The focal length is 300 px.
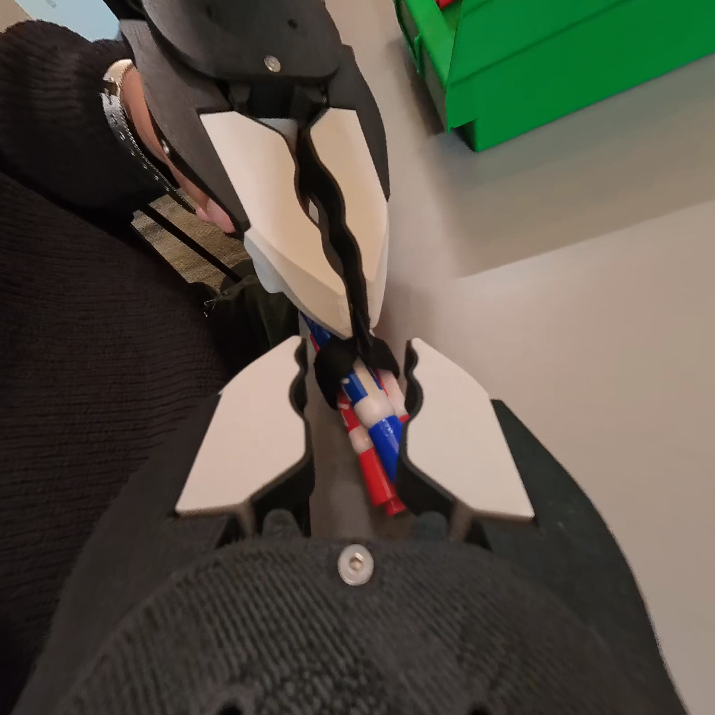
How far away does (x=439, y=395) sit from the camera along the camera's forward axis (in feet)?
0.312

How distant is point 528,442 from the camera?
0.079 meters

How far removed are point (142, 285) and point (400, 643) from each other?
10.78 inches

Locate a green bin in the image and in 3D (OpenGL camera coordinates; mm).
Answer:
(561, 69), at (108, 152, -159)

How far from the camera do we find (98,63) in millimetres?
180

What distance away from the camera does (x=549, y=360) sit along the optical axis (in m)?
0.146

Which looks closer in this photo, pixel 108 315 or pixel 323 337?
pixel 323 337

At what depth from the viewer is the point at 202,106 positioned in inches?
4.09

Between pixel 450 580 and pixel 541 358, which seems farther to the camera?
pixel 541 358

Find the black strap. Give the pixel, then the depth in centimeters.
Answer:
[340, 371], 13.5 centimeters

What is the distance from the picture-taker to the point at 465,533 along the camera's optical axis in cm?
6.5

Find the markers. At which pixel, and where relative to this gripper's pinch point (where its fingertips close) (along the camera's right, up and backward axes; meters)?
(375, 425), offset (0.008, -0.036, 0.019)

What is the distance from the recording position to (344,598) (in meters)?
0.047

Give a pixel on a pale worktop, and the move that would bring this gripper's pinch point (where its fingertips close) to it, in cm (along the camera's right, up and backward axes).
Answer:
(580,348), offset (10.7, -0.3, 0.2)

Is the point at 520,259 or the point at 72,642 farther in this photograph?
the point at 520,259

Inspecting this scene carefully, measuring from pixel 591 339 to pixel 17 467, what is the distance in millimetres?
290

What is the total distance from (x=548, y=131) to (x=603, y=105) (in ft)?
0.100

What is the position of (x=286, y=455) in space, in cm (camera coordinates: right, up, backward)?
(-1.8, -2.4, -7.4)

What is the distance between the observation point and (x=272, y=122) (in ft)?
0.430

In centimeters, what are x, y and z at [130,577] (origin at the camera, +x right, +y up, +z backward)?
(-3.9, -3.8, -5.2)

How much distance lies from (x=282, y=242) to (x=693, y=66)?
0.255m
